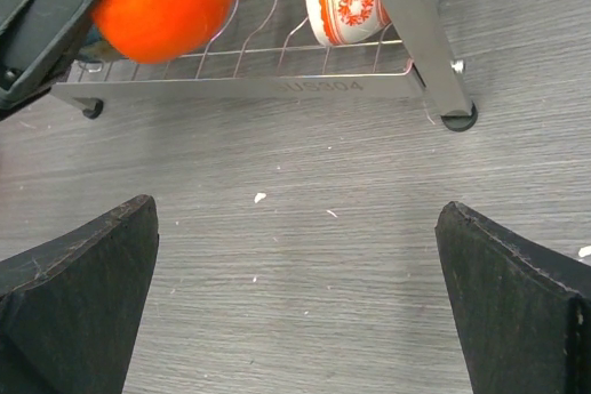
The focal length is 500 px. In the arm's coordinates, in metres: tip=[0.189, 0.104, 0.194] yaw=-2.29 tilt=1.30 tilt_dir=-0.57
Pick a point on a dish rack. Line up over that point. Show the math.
Dish rack: pixel (263, 59)
Spot straight below the gripper: (445, 284)
Error right in the picture: about -0.135 m
Error up in the picture: about 0.197 m
Picture right, in the arm's axes = (cos(yaw), sin(yaw)) = (cos(-2.29), sin(-2.29)) = (-0.659, -0.752)
Picture up, in the arm's axes = (-sin(yaw), cos(yaw)) = (0.752, -0.659)
Move = error right * picture right + error up * picture up = -0.135 * (-0.659, -0.752) + 0.197 * (0.752, -0.659) = (0.237, -0.028) m
Goal = tip + move = (0.189, 0.104) + (0.237, -0.028) = (0.426, 0.076) m
Distance to move = sqrt(0.237^2 + (-0.028)^2) = 0.239 m
Already lined up (within 0.02 m)? 0.239 >= 0.02, so no
